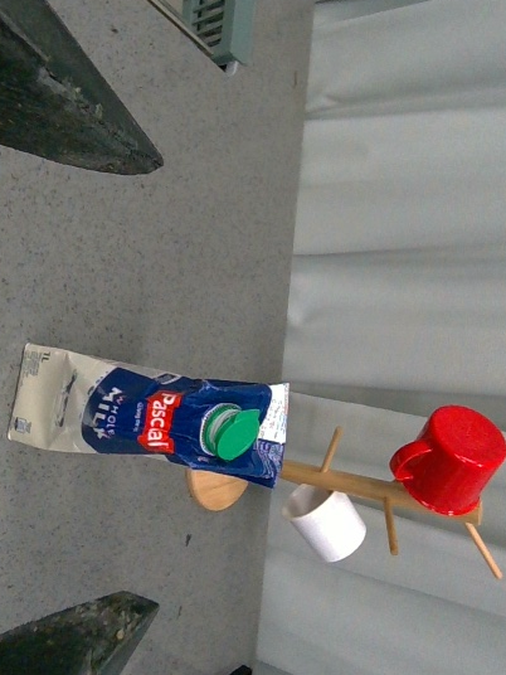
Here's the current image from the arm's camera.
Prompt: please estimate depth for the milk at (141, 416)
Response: roughly 28.1 cm

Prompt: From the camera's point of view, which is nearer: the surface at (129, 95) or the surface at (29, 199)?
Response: the surface at (29, 199)

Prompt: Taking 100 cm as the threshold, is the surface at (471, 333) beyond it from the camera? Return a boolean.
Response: false

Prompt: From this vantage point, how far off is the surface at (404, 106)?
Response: roughly 67.5 cm

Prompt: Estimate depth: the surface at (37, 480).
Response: roughly 39.3 cm

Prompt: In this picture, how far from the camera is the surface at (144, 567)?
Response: roughly 50.8 cm

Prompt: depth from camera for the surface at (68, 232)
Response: roughly 40.3 cm

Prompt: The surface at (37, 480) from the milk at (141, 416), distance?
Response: roughly 17.1 cm

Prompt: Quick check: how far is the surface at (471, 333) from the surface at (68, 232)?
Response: roughly 45.6 cm

